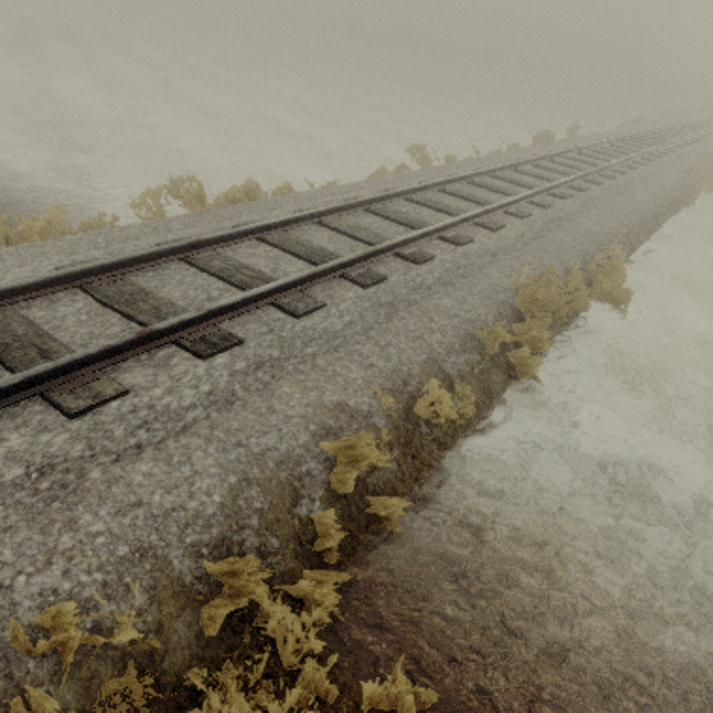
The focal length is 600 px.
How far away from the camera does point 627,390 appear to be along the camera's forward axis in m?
8.78

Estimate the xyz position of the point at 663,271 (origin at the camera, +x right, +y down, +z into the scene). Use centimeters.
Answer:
(755, -210, 1477)

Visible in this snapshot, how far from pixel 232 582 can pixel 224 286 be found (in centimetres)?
411

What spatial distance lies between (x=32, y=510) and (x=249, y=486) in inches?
60.1

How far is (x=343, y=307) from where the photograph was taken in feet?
24.4

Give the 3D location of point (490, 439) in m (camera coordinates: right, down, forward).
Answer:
(1.55, 0.95, 6.99)

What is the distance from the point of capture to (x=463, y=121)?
104 feet

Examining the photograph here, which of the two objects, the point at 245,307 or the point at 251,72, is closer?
the point at 245,307

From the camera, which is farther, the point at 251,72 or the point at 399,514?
the point at 251,72

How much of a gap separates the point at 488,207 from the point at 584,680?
8.91 metres

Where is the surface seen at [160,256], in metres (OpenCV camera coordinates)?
(-2.45, -1.26, 7.53)

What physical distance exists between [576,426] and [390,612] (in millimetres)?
4024

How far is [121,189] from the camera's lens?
40.6 ft

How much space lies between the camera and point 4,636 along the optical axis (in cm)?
349

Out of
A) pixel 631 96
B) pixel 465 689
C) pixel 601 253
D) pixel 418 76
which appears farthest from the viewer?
pixel 631 96

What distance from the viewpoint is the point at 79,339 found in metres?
5.88

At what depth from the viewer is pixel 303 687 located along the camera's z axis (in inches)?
158

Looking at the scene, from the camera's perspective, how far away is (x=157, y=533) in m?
4.28

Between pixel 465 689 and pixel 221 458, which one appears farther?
pixel 221 458

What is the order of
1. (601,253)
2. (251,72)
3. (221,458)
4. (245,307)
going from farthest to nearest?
(251,72), (601,253), (245,307), (221,458)

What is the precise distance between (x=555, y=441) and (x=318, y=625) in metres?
3.96
